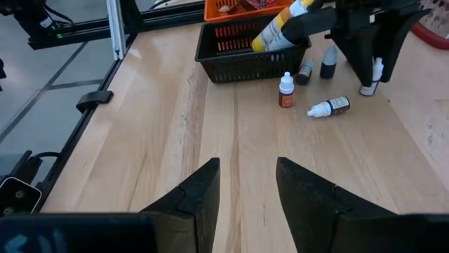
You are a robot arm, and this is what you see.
To line up with the orange tray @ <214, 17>, the gripper must shift left.
To line up with the white cap @ <285, 85>, the gripper must shift right.
For the fingertips to be even with the white cap @ <285, 85>, the arm must advance 19 centimetres.
The approach depth from the fingertips to the orange tray is about 37 centimetres.
The distance separating the black basket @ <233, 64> from the fingertips is 24 centimetres.
